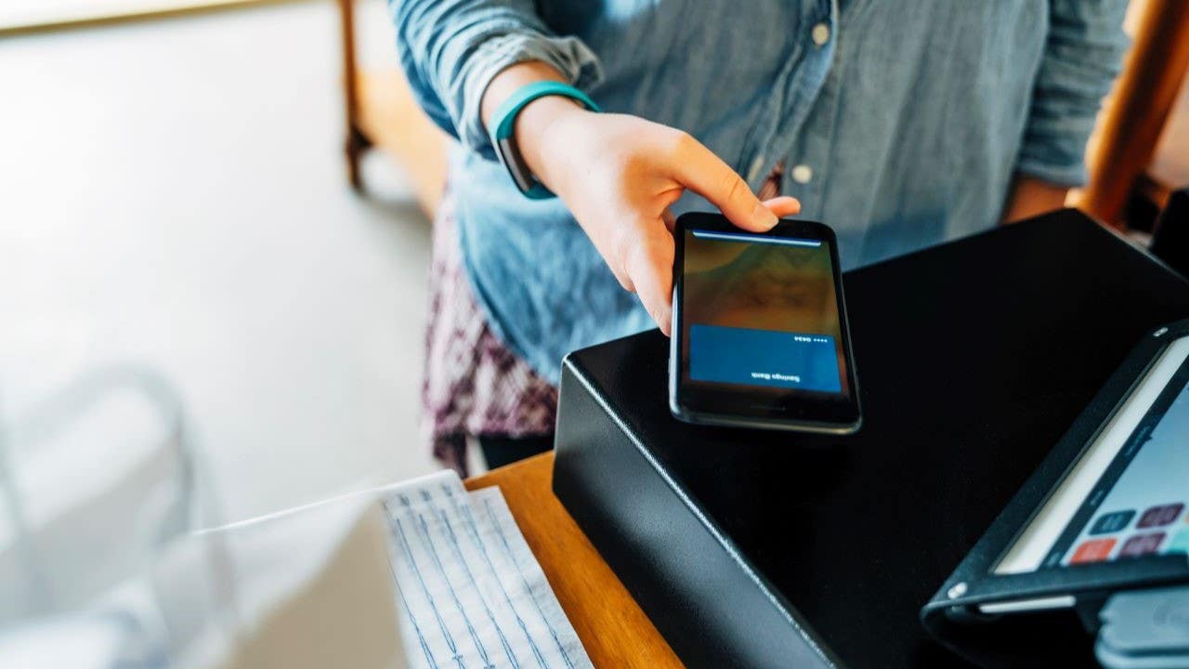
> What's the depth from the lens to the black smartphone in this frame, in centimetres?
84
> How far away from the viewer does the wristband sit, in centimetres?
95
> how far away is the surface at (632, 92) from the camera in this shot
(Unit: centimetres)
105
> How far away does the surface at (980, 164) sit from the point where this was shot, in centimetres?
112
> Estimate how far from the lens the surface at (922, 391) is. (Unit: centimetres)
86
